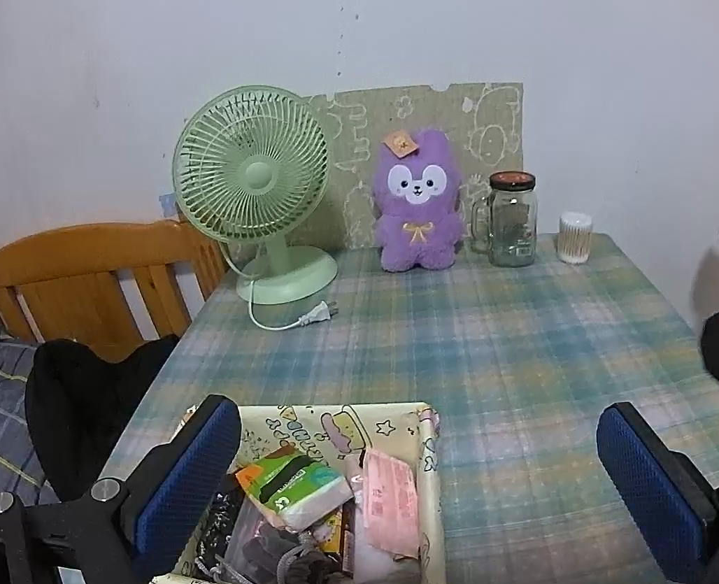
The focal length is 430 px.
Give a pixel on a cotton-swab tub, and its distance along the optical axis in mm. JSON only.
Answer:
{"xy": [574, 237], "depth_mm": 610}

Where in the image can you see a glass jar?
(511,222)

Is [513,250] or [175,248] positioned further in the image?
[175,248]

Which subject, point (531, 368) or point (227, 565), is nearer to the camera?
point (227, 565)

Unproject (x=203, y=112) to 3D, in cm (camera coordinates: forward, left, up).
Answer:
(46.9, 19.6, 21.3)

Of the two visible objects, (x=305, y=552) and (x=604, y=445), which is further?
(x=305, y=552)

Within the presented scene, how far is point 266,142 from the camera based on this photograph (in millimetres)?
512

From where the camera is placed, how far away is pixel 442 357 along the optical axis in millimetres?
488

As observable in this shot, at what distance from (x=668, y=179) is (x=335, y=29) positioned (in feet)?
2.19

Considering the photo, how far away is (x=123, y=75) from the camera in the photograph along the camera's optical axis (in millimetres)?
647

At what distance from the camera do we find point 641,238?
716 millimetres

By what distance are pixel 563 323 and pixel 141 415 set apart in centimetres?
53.7

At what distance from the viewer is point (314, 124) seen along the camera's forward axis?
1.745ft

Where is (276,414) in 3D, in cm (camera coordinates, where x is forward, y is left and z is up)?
(31.2, 6.4, -9.2)

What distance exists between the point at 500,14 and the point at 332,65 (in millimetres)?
285

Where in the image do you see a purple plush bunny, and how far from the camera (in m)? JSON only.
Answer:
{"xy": [417, 208], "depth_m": 0.636}

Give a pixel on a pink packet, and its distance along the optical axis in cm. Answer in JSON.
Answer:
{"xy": [391, 501], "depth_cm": 26.2}

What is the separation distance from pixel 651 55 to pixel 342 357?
2.363 ft

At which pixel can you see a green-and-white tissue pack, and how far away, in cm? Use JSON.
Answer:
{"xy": [300, 487], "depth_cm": 25.6}

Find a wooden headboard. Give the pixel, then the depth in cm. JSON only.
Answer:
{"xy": [83, 278], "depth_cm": 84.5}

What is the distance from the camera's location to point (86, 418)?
2.389ft

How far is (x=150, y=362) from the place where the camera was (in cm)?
88.2

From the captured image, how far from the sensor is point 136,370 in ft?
2.90
